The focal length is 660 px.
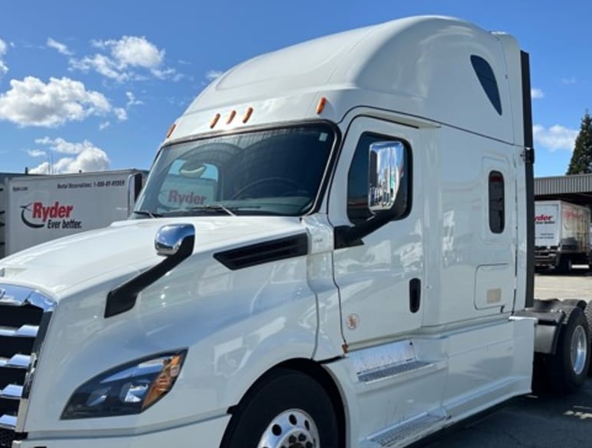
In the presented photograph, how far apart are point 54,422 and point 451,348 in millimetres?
3121

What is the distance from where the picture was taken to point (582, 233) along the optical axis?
34828 mm

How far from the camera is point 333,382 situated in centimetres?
405

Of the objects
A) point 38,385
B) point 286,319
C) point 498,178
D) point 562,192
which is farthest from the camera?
point 562,192

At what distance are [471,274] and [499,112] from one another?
1.65 metres

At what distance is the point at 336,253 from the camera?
4.10 metres

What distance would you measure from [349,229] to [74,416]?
1956mm

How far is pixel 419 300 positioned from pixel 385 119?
135cm

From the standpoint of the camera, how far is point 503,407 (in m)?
5.87

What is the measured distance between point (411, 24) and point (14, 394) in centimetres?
385

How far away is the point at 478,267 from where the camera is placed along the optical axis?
563 centimetres

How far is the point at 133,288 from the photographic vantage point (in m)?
3.21

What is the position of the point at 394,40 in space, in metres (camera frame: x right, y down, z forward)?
(0.73, -1.36, 4.96)

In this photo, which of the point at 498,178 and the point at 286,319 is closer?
the point at 286,319

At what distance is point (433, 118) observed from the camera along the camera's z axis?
5.11 metres

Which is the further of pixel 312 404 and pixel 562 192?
pixel 562 192

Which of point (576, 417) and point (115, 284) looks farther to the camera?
point (576, 417)

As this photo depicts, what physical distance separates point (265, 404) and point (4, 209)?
769 inches

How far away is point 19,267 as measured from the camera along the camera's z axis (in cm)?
366

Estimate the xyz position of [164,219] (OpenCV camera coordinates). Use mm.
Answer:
(-899, -31, 4569)

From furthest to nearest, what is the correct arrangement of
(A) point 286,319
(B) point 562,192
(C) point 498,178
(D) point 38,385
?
(B) point 562,192 > (C) point 498,178 > (A) point 286,319 > (D) point 38,385

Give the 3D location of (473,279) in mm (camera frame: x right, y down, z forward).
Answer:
(1522, 474, 5560)

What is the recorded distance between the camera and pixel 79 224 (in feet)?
60.6
